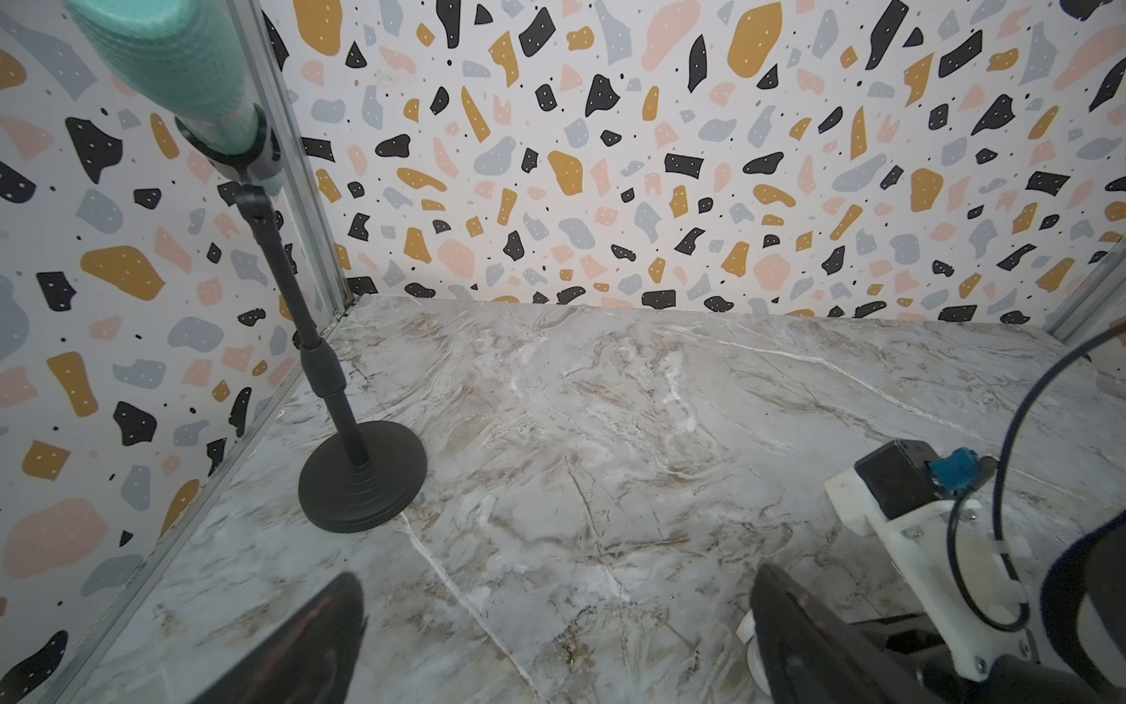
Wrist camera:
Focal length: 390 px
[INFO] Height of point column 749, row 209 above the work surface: 0.146 metres
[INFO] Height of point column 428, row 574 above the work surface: 0.000 metres
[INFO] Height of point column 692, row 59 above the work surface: 0.305 metres
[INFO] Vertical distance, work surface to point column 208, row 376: 0.036 metres
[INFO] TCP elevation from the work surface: 0.233 metres
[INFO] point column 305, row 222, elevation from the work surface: 0.114 metres
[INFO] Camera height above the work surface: 0.332 metres
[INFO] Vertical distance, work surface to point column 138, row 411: 0.061 metres
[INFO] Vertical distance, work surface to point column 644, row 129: 0.234 metres
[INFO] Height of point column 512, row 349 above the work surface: 0.000 metres
